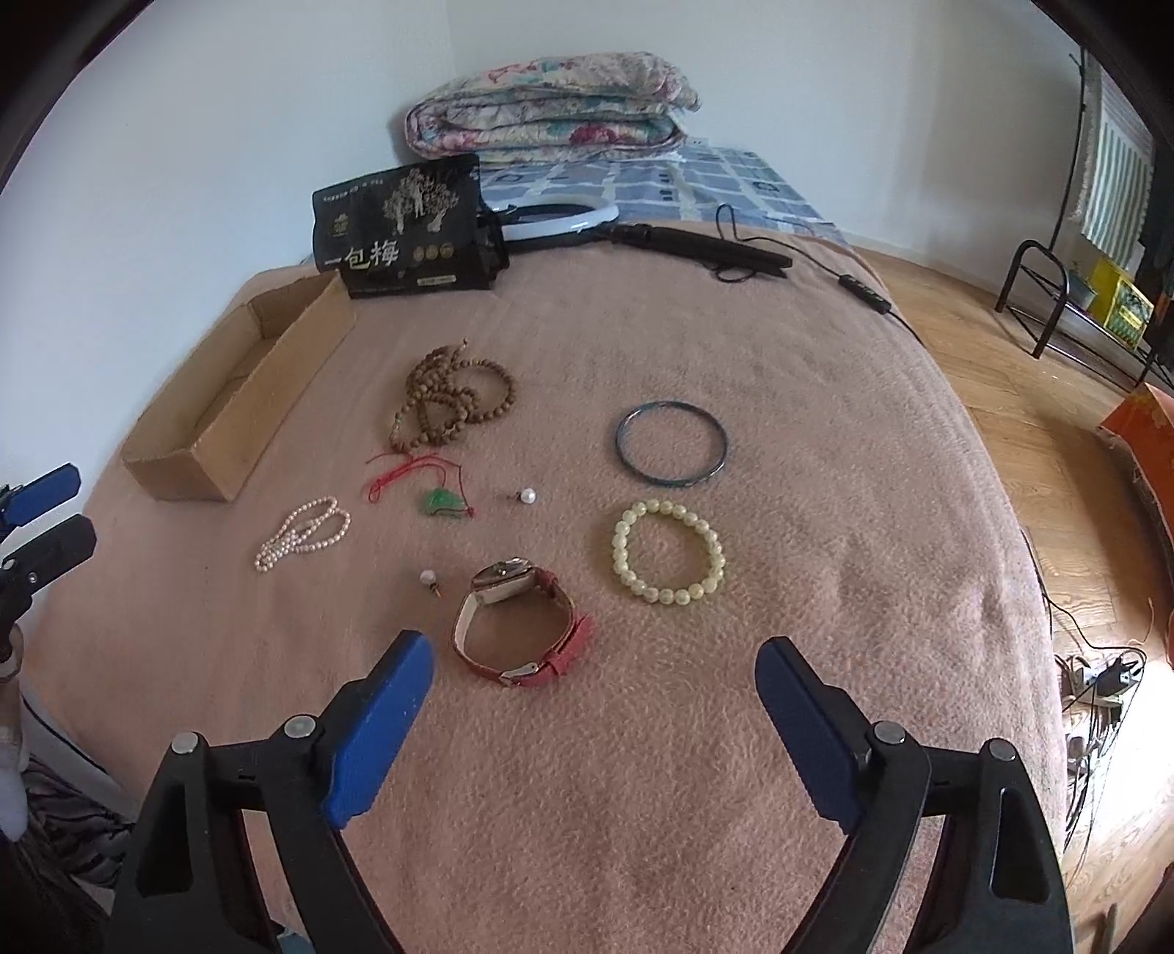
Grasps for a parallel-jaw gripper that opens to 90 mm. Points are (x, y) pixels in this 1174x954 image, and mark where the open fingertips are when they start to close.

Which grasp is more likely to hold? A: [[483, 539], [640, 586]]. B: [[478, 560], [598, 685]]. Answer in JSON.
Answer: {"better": "B", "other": "slips"}

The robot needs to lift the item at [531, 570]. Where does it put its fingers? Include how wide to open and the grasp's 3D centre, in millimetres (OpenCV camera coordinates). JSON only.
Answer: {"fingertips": [[443, 670], [597, 589]], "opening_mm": 84, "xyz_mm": [-33, 56, 206]}

